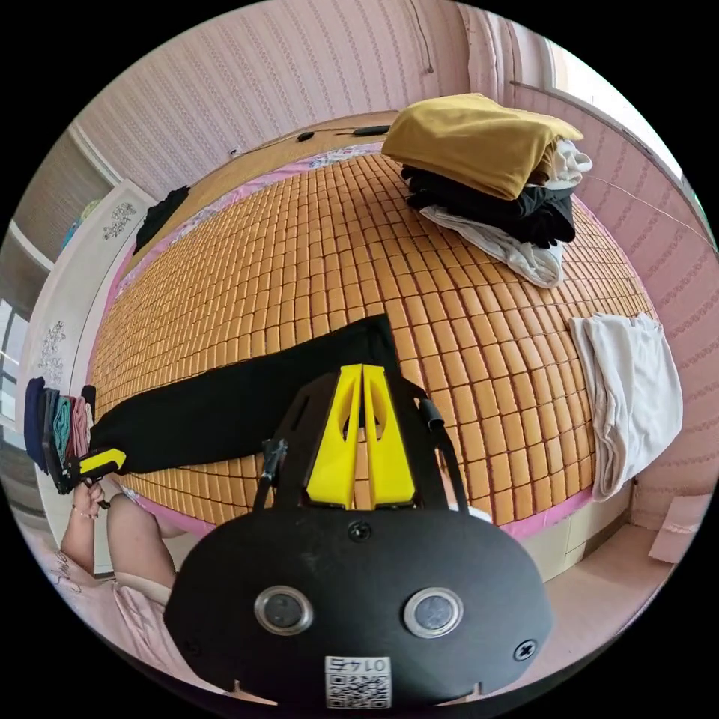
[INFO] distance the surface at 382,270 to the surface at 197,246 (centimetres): 57.7
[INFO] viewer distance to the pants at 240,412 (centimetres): 25.2
